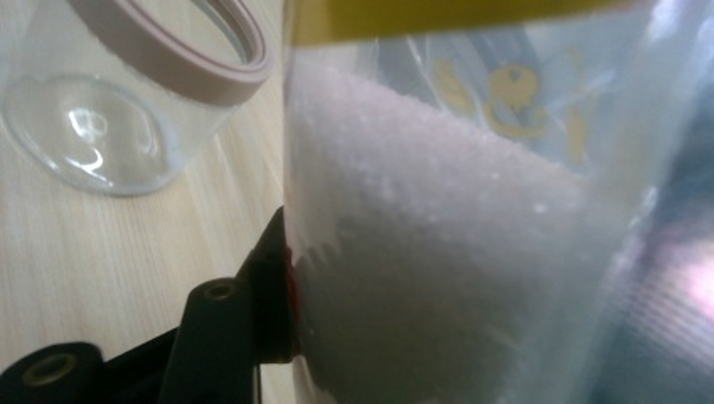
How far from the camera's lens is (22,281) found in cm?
13.5

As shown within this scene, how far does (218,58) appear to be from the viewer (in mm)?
132

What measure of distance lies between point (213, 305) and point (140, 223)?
0.463 feet

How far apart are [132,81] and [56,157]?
0.058 metres

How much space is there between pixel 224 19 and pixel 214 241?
0.379 ft

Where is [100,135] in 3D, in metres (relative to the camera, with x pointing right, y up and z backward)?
(-0.102, 0.026, -0.145)

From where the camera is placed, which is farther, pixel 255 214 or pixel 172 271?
pixel 255 214

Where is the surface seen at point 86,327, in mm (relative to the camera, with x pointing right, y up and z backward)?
(-106, -49, -143)

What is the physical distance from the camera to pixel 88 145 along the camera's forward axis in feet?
0.486

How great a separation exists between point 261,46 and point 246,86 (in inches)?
1.31

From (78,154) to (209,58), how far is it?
74mm

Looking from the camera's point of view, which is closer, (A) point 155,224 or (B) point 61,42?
(B) point 61,42

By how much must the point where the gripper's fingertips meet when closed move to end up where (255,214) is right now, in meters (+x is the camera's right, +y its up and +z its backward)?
(-0.076, -0.002, -0.130)

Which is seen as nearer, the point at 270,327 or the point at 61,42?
the point at 270,327

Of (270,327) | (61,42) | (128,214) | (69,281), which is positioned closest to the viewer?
(270,327)

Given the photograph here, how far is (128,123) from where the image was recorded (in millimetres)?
142

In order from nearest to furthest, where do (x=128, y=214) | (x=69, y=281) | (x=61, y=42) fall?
(x=61, y=42), (x=69, y=281), (x=128, y=214)

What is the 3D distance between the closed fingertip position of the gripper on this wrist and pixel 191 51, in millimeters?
88

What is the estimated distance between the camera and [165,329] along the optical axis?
16.4 centimetres

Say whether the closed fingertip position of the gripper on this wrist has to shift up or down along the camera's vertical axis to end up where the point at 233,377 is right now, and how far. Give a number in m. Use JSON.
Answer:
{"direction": "down", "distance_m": 0.018}

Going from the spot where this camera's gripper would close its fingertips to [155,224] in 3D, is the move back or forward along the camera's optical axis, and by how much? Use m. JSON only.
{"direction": "forward", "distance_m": 0.073}

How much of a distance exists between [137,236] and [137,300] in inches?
1.24

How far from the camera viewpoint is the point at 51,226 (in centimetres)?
15.0

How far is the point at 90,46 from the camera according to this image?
0.120m

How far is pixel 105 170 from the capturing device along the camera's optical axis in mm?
160

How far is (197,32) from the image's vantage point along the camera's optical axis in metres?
0.162

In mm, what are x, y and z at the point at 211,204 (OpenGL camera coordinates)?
(-87, -2, -218)
